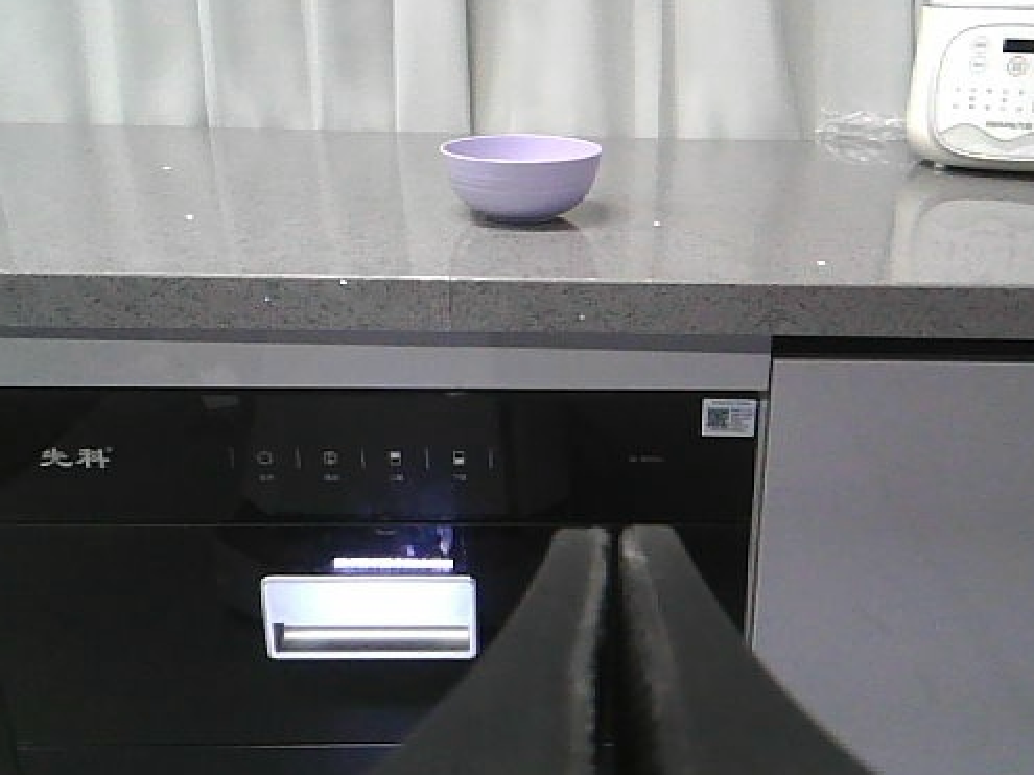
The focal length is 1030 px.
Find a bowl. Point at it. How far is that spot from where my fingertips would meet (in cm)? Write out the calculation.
Where the fingertips would meet: pixel (618, 604), depth: about 12.0 cm
Bowl: pixel (519, 178), depth: about 79.9 cm
Ahead = object depth - fingertip depth = 79.9 - 12.0 = 67.9 cm
Right of the fingertips: about -7.7 cm
Down from the fingertips: about -16.0 cm
Distance = sqrt(ahead^2 + right^2 + down^2) = sqrt(67.9^2 + (-7.7)^2 + (-16.0)^2) = 70.2 cm
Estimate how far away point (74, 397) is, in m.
0.742
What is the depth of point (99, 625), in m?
0.808
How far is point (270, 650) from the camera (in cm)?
82.1
